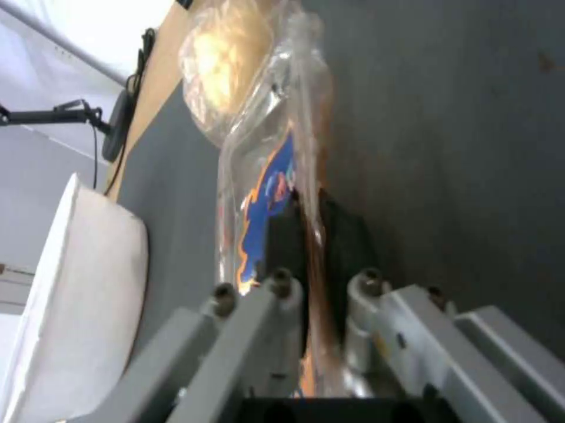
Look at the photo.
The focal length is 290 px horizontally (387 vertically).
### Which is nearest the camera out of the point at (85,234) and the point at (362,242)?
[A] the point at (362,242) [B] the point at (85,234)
A

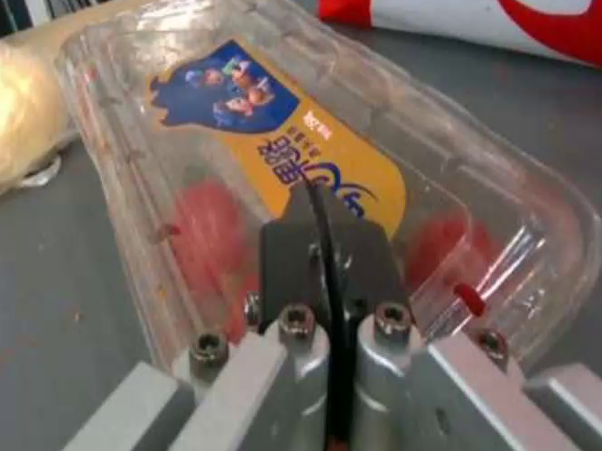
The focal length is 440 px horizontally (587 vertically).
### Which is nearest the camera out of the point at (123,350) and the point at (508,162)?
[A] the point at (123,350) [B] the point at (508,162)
A

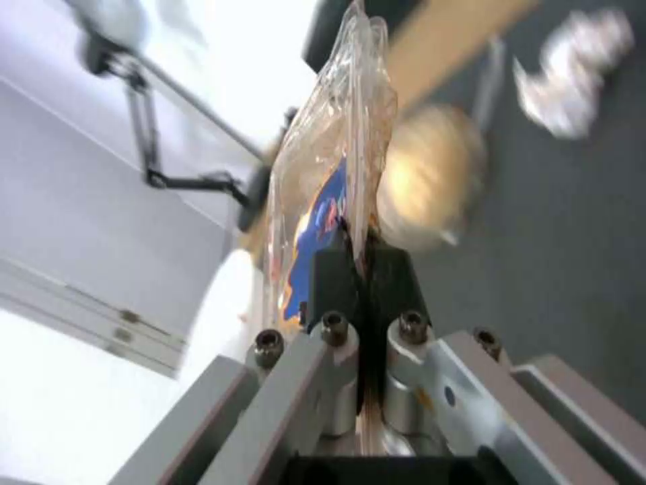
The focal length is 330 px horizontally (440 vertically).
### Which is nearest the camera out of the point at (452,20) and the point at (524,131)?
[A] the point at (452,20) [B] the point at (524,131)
B

